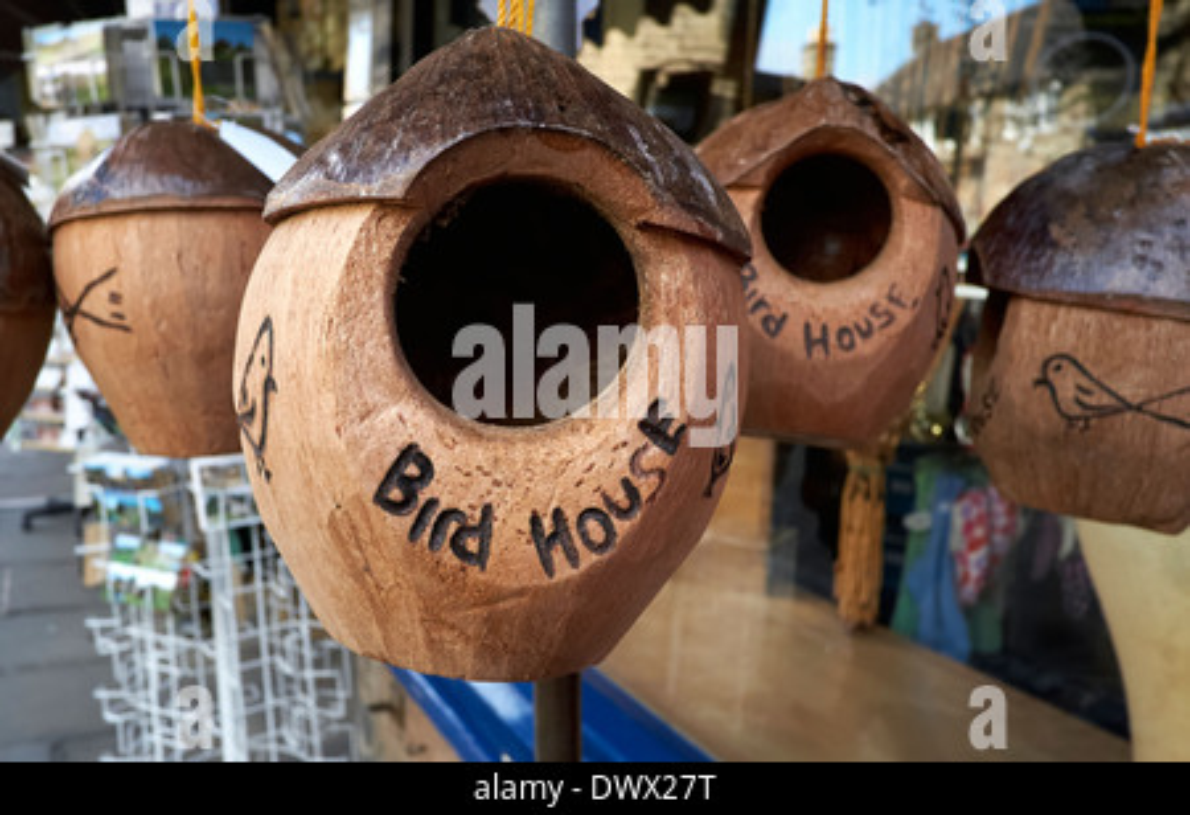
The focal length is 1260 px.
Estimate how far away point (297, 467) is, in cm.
25.1
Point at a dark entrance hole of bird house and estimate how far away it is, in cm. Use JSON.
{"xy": [511, 276], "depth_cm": 33.3}
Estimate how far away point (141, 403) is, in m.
0.347
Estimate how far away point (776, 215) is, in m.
0.433
